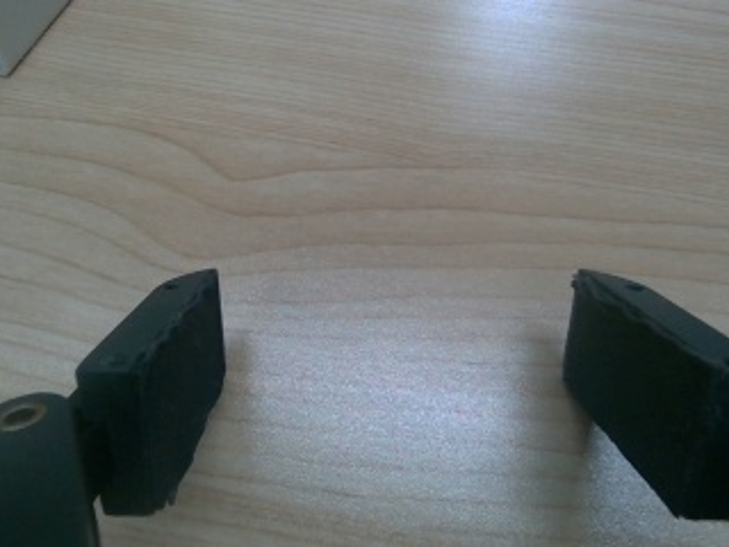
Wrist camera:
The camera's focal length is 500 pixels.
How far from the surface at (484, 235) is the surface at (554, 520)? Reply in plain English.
Looks like 64 millimeters.

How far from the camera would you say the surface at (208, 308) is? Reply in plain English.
I'd estimate 83 millimeters.

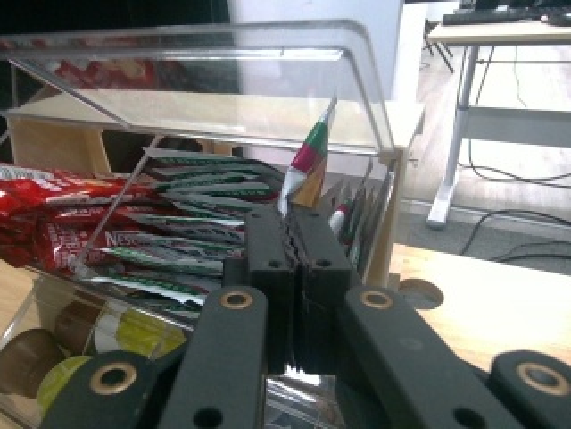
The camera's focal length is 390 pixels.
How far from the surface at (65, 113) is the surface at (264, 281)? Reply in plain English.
Looks like 222 millimeters.

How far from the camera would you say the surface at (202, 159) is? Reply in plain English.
I'd estimate 200 millimeters.

